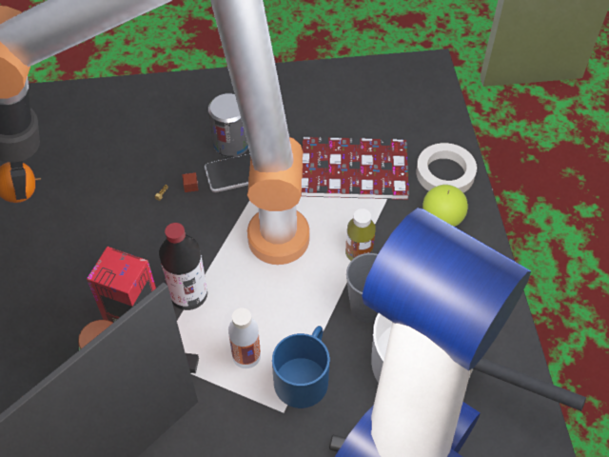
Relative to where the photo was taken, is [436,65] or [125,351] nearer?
[125,351]

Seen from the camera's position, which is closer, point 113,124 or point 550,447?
point 550,447

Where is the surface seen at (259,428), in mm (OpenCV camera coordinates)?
(-72, 319, 1316)

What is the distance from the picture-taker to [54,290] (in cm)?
146.3

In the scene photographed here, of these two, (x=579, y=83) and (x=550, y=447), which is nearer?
(x=550, y=447)

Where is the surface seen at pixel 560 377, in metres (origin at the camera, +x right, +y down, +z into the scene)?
(0.706, 0.410, 2.279)

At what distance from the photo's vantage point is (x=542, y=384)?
48.70 inches

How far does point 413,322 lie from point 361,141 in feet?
3.13

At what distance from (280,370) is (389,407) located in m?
0.62

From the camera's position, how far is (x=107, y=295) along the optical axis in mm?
1273

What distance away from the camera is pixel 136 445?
1163mm

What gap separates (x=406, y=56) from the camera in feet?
5.92

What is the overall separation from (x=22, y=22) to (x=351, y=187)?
0.70 meters

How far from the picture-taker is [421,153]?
5.294ft

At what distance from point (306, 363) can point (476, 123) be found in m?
1.66

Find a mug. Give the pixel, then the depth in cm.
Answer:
(301, 367), 137.2 cm

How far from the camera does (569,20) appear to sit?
270.7 centimetres

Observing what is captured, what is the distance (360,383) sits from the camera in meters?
1.36
